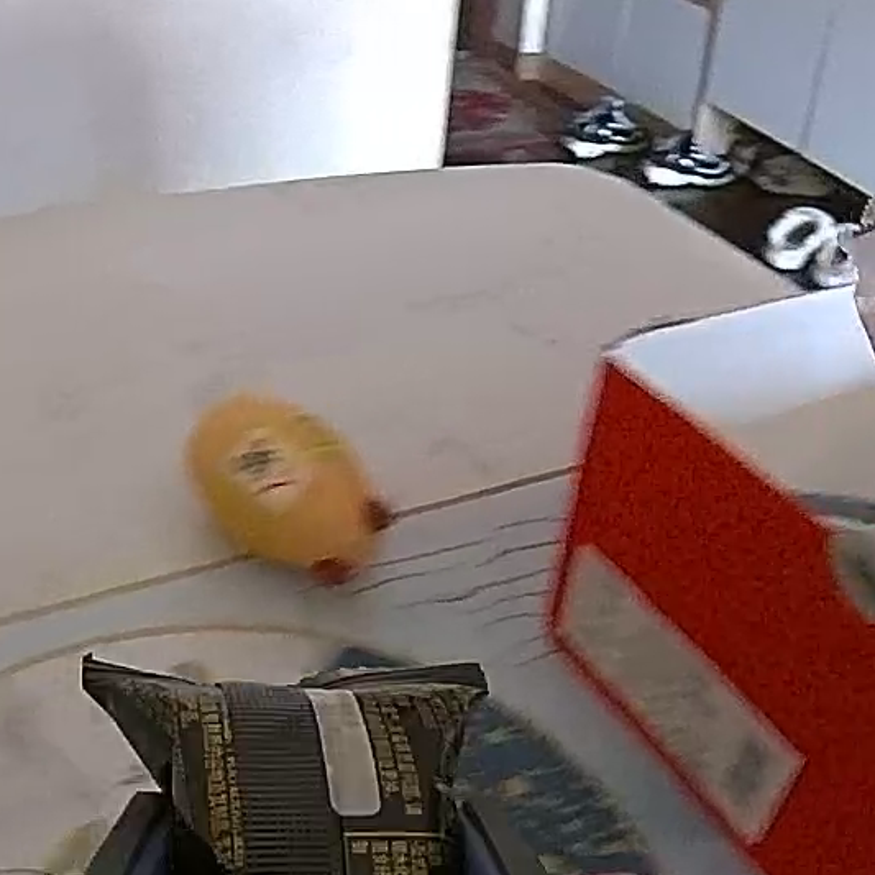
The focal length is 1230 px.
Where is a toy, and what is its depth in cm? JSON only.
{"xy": [286, 483], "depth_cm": 39.9}
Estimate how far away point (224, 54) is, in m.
1.293
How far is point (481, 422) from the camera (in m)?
0.508
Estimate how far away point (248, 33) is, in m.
1.289
